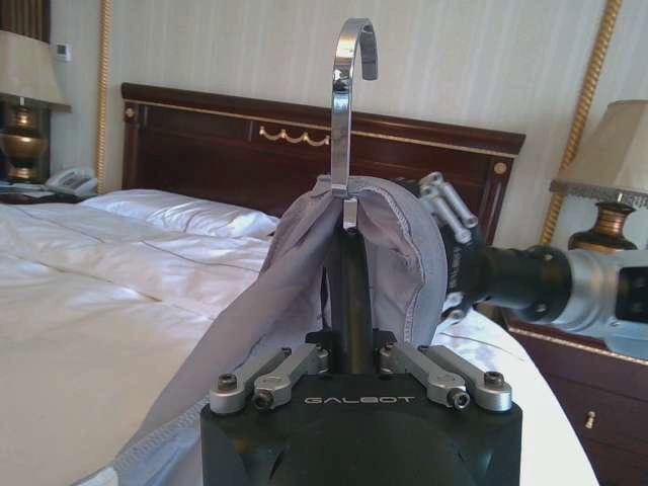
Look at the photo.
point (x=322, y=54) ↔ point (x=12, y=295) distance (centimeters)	153
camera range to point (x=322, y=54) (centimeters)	181
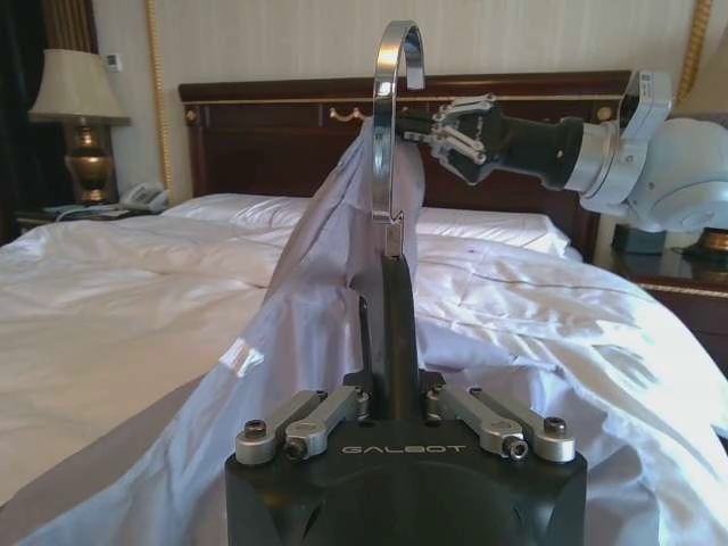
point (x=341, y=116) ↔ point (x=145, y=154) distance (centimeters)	121
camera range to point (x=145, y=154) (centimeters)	245
